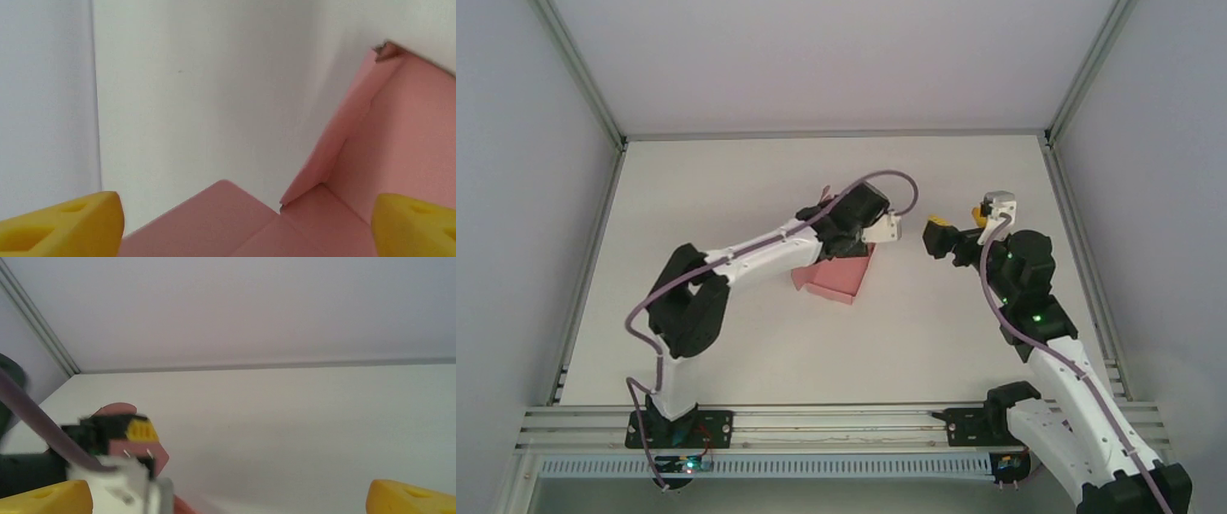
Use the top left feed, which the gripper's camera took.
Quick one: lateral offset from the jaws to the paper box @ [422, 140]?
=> 0.088 m to the right
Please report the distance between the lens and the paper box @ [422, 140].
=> Approximately 0.165 m
